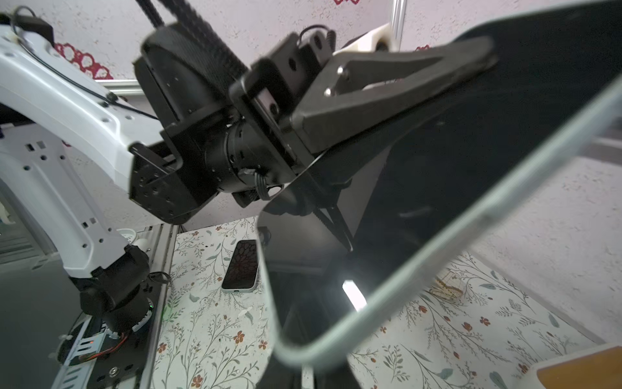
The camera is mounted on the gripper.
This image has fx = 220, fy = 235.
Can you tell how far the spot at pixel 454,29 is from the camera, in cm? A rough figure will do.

~55 cm

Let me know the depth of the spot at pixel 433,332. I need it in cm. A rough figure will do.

~39 cm

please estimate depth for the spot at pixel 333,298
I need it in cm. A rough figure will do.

~6 cm

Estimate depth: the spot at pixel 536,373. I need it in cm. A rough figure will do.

~29 cm

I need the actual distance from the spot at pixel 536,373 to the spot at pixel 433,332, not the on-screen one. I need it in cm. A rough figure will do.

~13 cm

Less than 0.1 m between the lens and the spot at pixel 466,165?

yes

